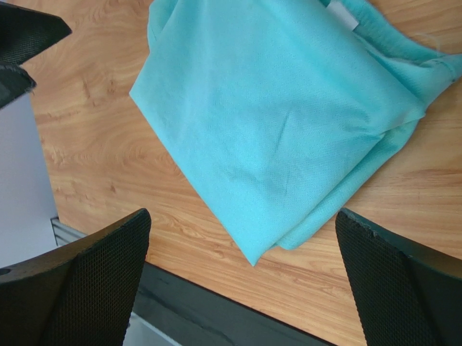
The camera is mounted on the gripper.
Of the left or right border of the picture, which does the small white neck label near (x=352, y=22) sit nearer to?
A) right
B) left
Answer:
A)
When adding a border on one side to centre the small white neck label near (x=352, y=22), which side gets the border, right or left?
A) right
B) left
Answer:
A)
